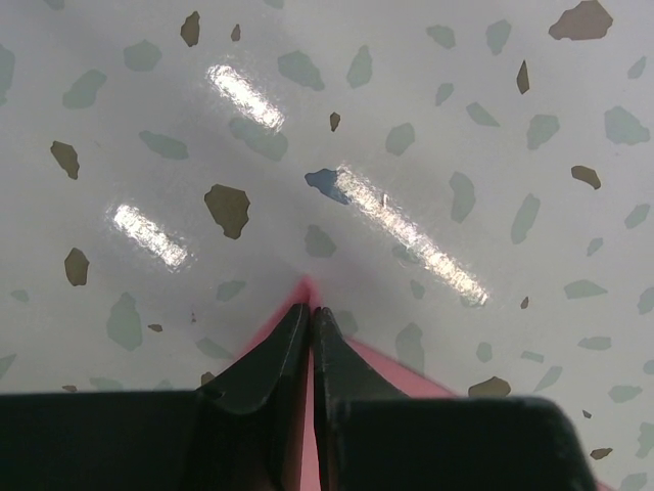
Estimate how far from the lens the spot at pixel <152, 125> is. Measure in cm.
The spot at pixel <152, 125> sits about 13.3 centimetres away.

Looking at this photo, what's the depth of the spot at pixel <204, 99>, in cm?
13.3 centimetres from the camera.

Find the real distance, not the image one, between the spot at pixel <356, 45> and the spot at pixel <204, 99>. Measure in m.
approx 0.054 metres

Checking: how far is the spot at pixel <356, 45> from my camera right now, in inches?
Approximately 5.2 inches.

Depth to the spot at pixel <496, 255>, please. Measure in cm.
15.5 centimetres from the camera.

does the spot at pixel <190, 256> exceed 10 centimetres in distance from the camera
Yes.

